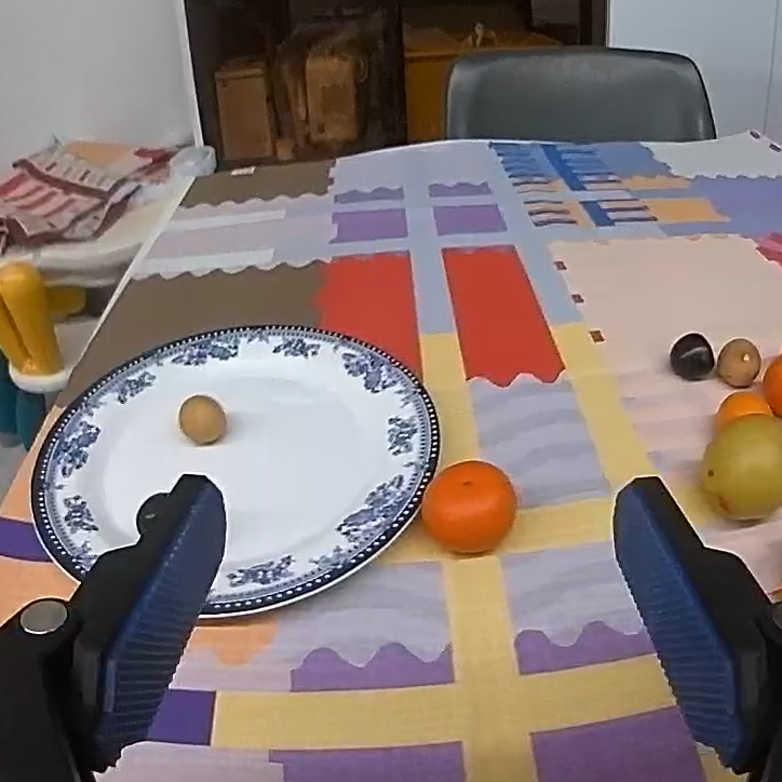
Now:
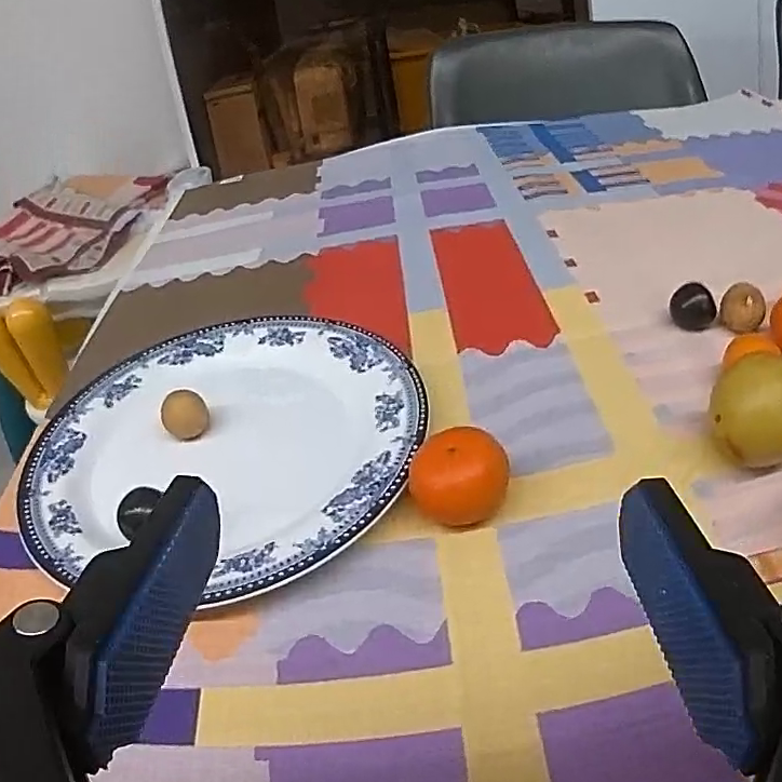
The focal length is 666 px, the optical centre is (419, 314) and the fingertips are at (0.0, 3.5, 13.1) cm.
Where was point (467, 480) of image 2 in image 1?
[478, 512]
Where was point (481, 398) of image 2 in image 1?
[488, 426]
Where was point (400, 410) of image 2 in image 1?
[412, 436]
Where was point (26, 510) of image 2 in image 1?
[41, 502]
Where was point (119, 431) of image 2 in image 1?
[132, 428]
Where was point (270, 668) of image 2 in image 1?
[285, 676]
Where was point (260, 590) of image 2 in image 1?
[279, 603]
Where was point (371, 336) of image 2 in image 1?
[382, 355]
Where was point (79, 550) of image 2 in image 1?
[94, 548]
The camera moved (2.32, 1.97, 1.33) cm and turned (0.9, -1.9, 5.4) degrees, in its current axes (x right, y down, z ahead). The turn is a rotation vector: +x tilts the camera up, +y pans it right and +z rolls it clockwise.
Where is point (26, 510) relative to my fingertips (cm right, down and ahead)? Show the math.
Match in image 1: (41, 502)
Lens distortion: too large to triangulate
Depth ≈ 27.4 cm
Right of the camera ≈ -19.2 cm
Down from the camera ≈ 9.6 cm
Offset = (right, down, depth) - fingertips = (-19.2, 9.6, 27.4) - (0.0, 3.5, 13.1) = (-19.2, 6.1, 14.3) cm
Would closing now pinch that exact spot? no
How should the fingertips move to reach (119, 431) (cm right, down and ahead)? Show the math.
Match in image 1: (132, 428)
Lens distortion: too large to triangulate
Depth ≈ 33.9 cm
Right of the camera ≈ -16.6 cm
Down from the camera ≈ 6.5 cm
Offset = (right, down, depth) - fingertips = (-16.6, 6.5, 33.9) - (0.0, 3.5, 13.1) = (-16.6, 3.0, 20.8) cm
Would closing now pinch that exact spot? no
